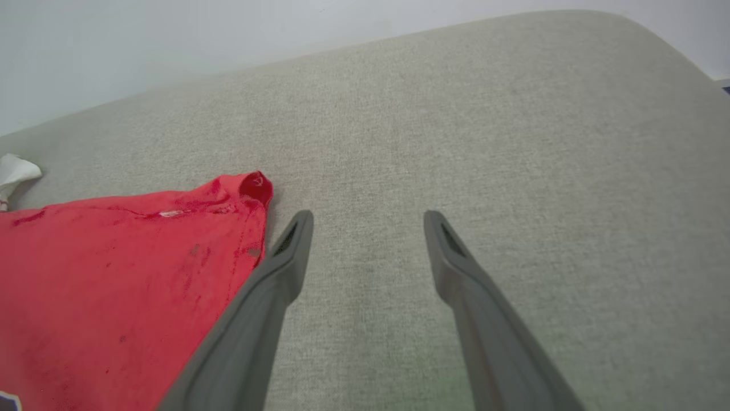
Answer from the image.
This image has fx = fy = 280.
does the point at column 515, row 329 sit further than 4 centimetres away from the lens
Yes.
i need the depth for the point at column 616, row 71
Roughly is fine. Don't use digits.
Twenty-one centimetres.
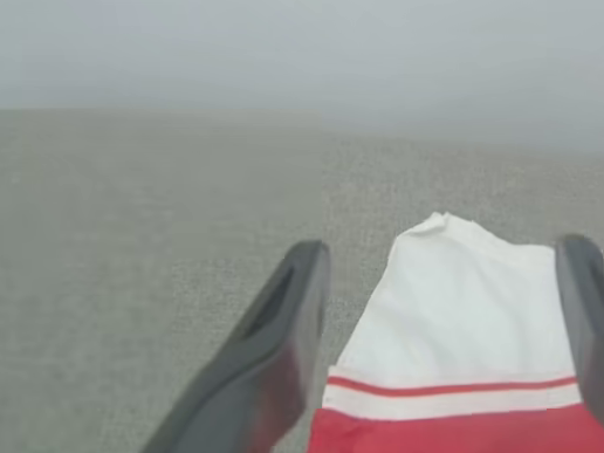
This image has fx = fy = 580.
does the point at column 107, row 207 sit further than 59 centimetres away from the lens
No.
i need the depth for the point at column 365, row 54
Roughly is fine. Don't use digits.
Fifty-five centimetres.
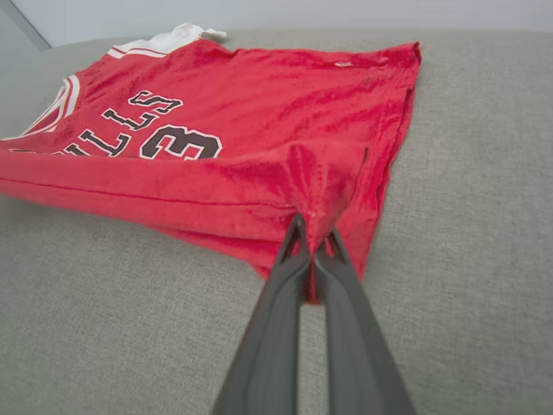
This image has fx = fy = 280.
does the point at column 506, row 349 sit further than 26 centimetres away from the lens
No.
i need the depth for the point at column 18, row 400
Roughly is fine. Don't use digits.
Twenty centimetres.
